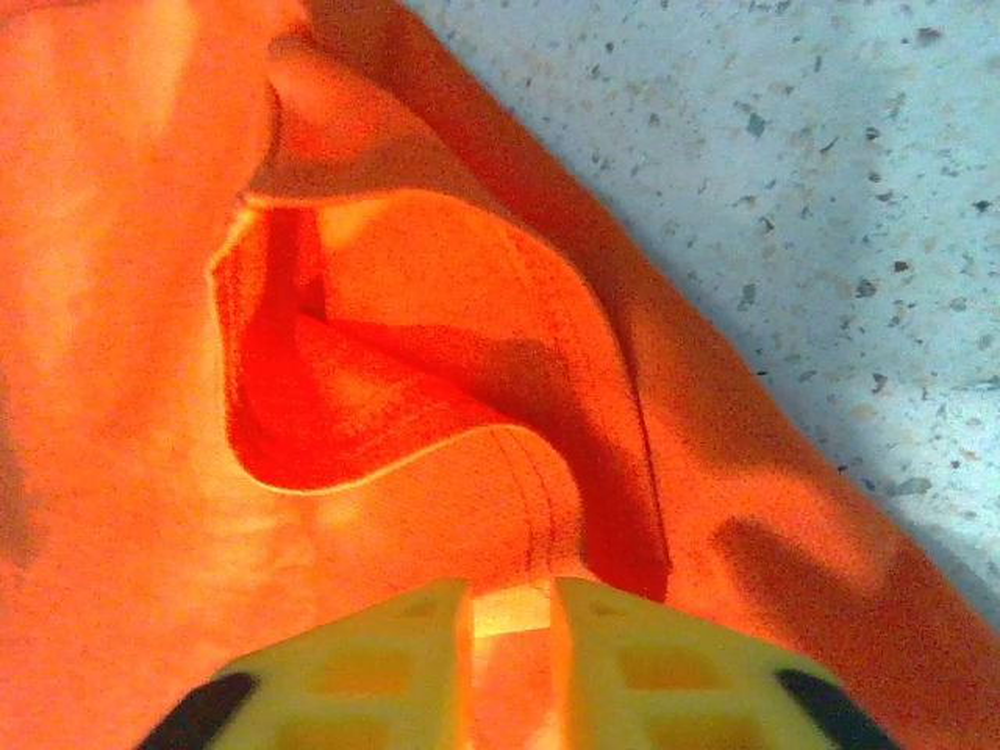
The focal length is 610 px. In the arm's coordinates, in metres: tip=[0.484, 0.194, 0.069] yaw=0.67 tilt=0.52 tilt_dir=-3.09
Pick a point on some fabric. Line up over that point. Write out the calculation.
Fabric: at (425, 374)
Where the gripper would land: (587, 520)
Gap right in the picture ≈ -0.035 m
Gap up in the picture ≈ 0.029 m
Picture right, in the arm's axes = (cos(yaw), sin(yaw)) = (cos(0.67), sin(0.67)) = (0.784, 0.621)
Picture up, in the arm's axes = (-sin(yaw), cos(yaw)) = (-0.621, 0.784)
Move = gap right × picture right + gap up × picture up = -0.035 × (0.784, 0.621) + 0.029 × (-0.621, 0.784) = (-0.045, 0.001) m
Target = tip + move = (0.484, 0.194) + (-0.045, 0.001) = (0.439, 0.195) m
Distance to move = √((-0.045)² + 0.001²) = 0.045 m
Lined up to begin with (within 0.02 m)? 0.045 ≥ 0.02, so no
